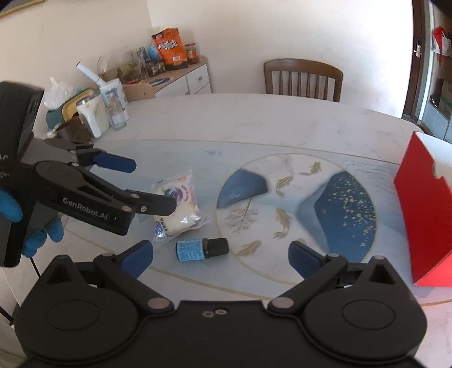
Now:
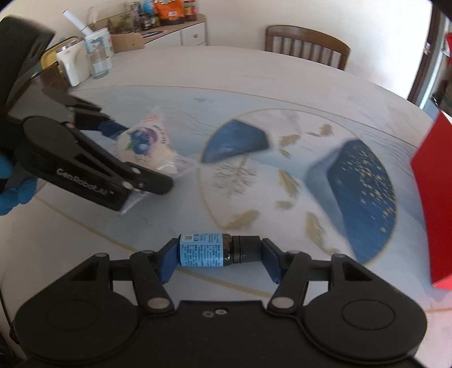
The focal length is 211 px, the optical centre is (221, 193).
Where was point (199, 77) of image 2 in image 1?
[208, 129]
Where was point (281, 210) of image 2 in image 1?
[277, 238]
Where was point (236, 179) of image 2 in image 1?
[243, 219]
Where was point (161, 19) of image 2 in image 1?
[166, 65]
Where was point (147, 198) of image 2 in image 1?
[178, 237]
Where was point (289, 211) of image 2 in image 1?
[283, 239]
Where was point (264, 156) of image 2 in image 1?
[264, 198]
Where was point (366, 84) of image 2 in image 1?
[356, 111]
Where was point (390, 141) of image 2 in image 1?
[375, 165]
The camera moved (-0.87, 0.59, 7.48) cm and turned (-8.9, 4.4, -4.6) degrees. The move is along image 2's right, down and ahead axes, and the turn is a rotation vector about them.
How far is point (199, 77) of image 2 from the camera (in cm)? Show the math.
In image 1: (208, 129)
Lens distortion: too large to triangulate
Estimated depth ≈ 37.7 cm
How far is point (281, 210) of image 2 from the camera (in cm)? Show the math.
In image 1: (277, 238)
Lens distortion: small
Corrected for the turn = (277, 238) rotated by (8.9, -4.4, 4.6) degrees = (257, 208)
Disparity in x = 257 − 281 = -24 px
Pixels from centre = 257 − 221 = 36 px
Depth = (focal length × move right − pixels from centre × move ahead) / disparity = (211 × (-0.87) − 36 × 7.48) / (-24) = (-183.57 − 269.28) / (-24) = -452.85 / (-24) = 18.9 cm
